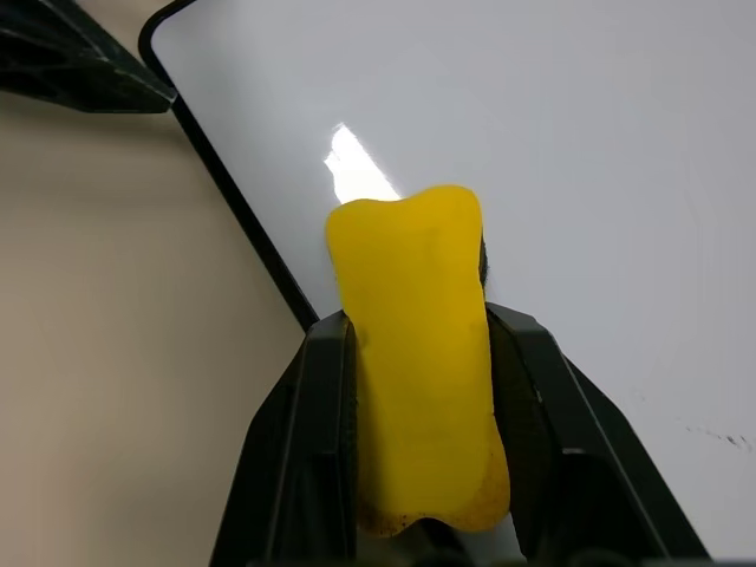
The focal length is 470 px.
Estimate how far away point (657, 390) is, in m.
0.098
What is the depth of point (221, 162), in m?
0.120
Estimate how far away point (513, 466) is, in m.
0.078
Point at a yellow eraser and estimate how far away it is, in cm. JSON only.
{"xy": [405, 256], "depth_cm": 9.4}
